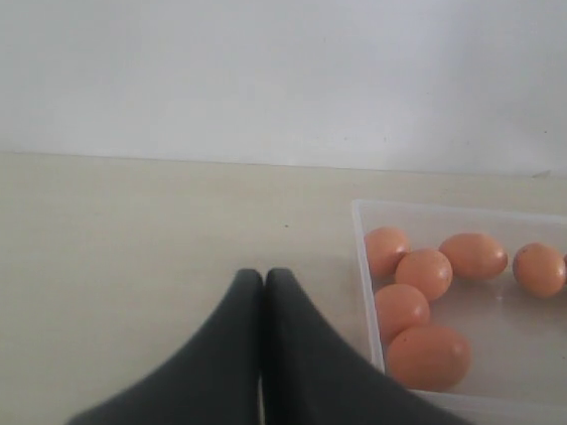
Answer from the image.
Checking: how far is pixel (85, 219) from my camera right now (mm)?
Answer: about 553 mm
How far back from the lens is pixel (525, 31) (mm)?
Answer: about 587 mm
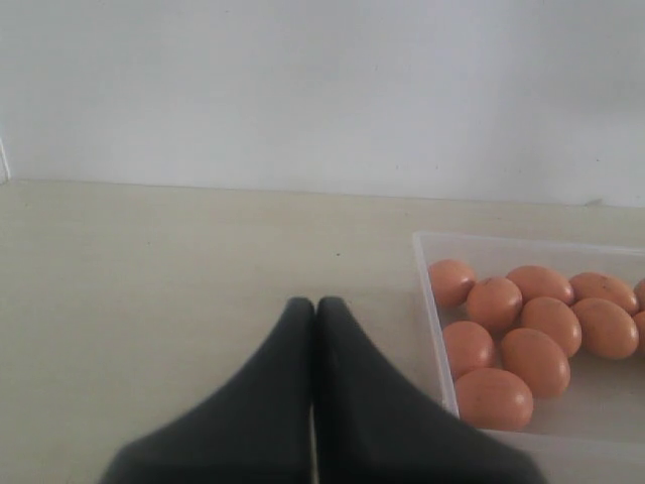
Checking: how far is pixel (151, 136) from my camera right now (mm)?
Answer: about 679 mm
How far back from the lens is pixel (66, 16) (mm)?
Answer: about 607 mm
